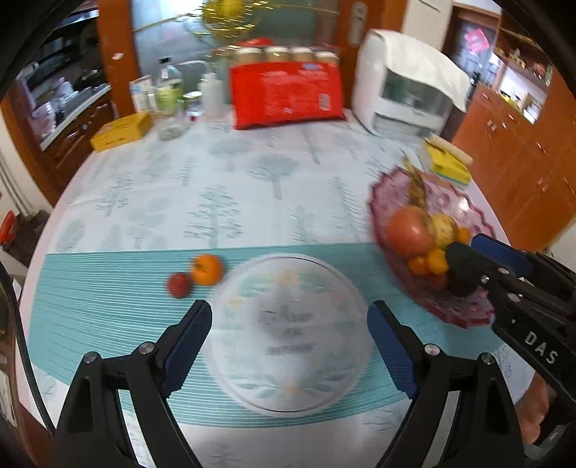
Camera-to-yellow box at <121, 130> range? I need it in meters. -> approximately 0.408m
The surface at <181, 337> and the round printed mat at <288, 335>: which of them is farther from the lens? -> the round printed mat at <288, 335>
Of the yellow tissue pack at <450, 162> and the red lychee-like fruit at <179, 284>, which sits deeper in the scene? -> the yellow tissue pack
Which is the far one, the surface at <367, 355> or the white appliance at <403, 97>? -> the white appliance at <403, 97>
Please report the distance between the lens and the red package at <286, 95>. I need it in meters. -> approximately 0.421m
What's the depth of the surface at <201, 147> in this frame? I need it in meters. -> approximately 0.419m
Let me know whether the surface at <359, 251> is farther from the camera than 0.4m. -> no
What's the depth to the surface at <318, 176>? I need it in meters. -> approximately 0.384m
